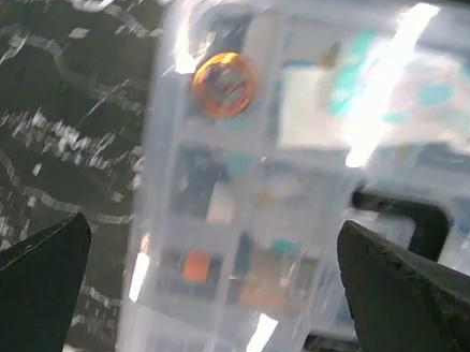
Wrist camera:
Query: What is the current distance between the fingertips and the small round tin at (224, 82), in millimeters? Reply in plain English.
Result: Right now, the small round tin at (224, 82) is 56 mm from the gripper tips.
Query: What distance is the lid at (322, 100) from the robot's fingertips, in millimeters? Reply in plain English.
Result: The distance from the fingertips to the lid at (322, 100) is 64 mm.
